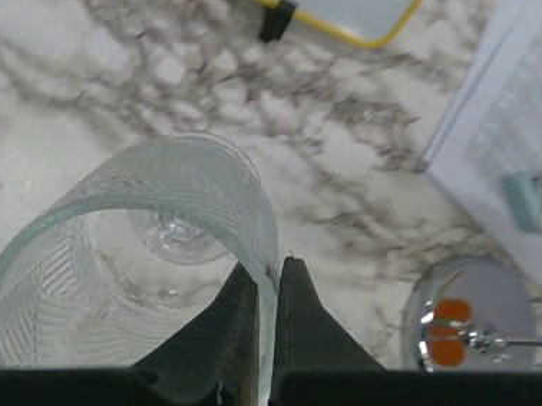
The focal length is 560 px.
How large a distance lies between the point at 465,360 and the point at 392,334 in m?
0.072

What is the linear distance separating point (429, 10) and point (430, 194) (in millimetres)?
173

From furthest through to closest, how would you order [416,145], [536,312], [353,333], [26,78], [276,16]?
[536,312] → [416,145] → [353,333] → [276,16] → [26,78]

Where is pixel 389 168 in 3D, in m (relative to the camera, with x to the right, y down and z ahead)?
(0.104, -0.030, 0.487)

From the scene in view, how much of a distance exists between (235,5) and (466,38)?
23.8cm

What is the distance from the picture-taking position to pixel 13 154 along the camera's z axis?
367mm

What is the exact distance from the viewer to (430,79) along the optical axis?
513 mm

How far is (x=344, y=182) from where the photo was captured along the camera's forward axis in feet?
1.531

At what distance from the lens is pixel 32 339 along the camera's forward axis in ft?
0.495

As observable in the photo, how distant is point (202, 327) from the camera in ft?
0.319

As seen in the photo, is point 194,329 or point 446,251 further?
point 446,251

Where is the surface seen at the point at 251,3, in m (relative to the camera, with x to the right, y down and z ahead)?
(-0.015, -0.157, 0.443)

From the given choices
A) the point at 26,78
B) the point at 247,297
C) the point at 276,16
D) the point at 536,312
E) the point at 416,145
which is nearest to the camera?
the point at 247,297

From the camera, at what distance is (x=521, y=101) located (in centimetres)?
55.2

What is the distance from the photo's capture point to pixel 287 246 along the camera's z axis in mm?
441

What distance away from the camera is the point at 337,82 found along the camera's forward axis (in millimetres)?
471

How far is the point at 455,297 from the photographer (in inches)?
19.32

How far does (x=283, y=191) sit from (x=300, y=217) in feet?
0.083

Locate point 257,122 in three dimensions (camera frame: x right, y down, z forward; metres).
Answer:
(-0.010, -0.062, 0.438)

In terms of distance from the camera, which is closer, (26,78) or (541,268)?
(26,78)

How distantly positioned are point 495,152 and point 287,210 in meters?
0.229

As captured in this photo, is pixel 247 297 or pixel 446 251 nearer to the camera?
pixel 247 297

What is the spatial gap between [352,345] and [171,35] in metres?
0.368
